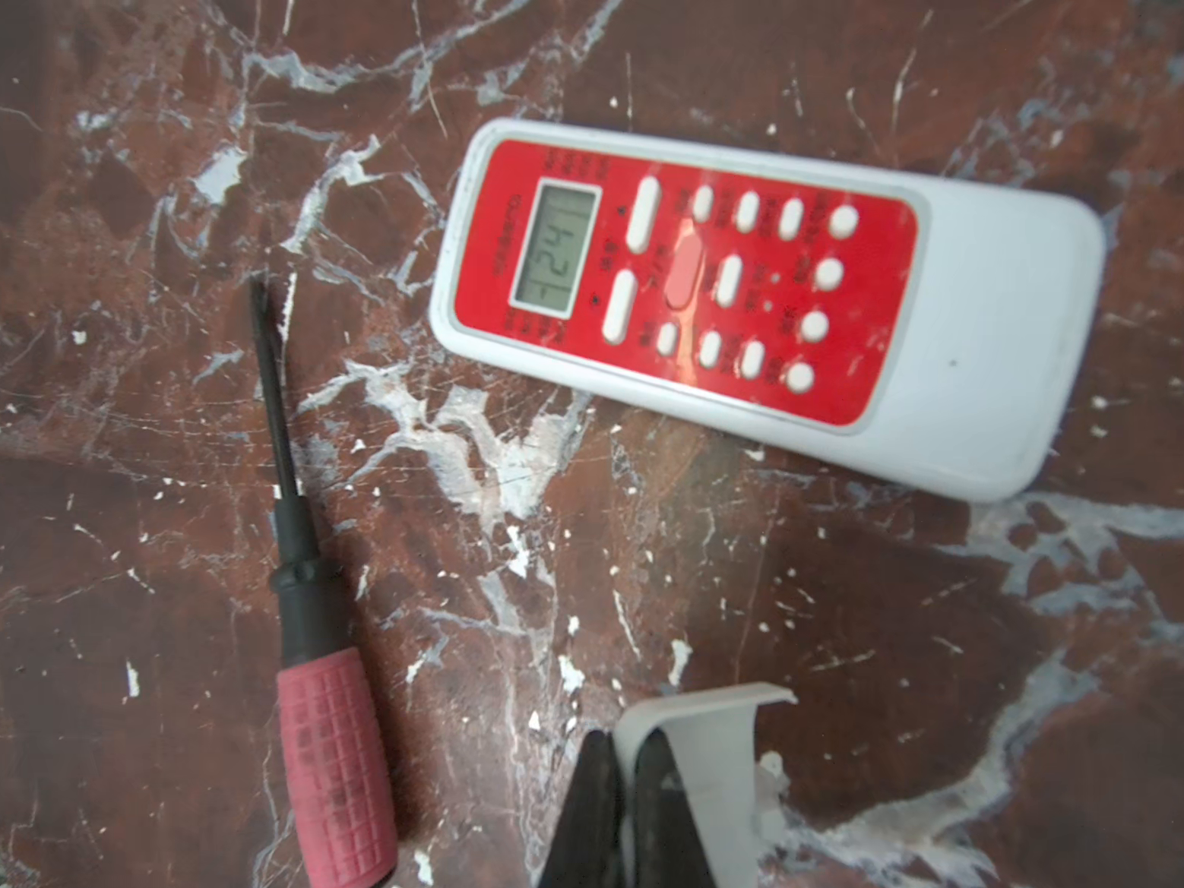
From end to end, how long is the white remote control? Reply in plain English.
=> 13.3 cm.
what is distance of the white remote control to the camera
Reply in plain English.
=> Close to 10.0 cm.
